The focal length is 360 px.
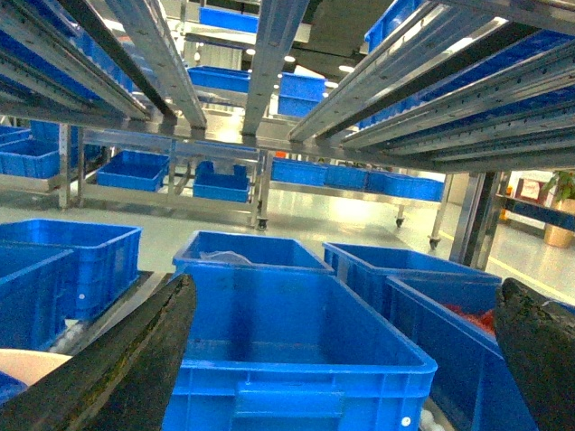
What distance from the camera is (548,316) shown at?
84 millimetres

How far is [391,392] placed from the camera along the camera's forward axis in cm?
36.4

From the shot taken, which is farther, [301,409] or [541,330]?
[301,409]

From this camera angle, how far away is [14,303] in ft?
1.790

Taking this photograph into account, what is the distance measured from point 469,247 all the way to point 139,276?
1054 millimetres

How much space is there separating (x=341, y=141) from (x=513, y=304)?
107.2 cm

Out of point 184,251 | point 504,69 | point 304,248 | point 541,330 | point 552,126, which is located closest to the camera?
point 541,330

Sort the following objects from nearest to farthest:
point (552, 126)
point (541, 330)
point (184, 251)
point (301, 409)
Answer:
point (541, 330) → point (301, 409) → point (552, 126) → point (184, 251)

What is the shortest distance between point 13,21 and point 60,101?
0.536 m

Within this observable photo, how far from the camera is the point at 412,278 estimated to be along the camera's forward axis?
0.841 meters

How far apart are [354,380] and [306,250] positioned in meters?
0.688

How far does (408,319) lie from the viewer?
717mm

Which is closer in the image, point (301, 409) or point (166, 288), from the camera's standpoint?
point (166, 288)

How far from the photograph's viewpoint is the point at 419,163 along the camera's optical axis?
4.009 feet

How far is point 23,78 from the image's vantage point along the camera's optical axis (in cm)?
73.0

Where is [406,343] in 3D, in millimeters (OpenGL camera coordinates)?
(144, -155, -429)

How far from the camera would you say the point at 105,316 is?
0.847 m

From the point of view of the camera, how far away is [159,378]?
83mm

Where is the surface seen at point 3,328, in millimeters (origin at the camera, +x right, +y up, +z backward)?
(-410, -163, -525)

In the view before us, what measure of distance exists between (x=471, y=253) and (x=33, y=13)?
1163 mm

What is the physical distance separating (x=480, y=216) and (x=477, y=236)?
0.063m

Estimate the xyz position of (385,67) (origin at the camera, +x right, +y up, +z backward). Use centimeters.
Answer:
(11.6, 17.6, -42.7)

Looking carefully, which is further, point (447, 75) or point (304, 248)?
point (304, 248)
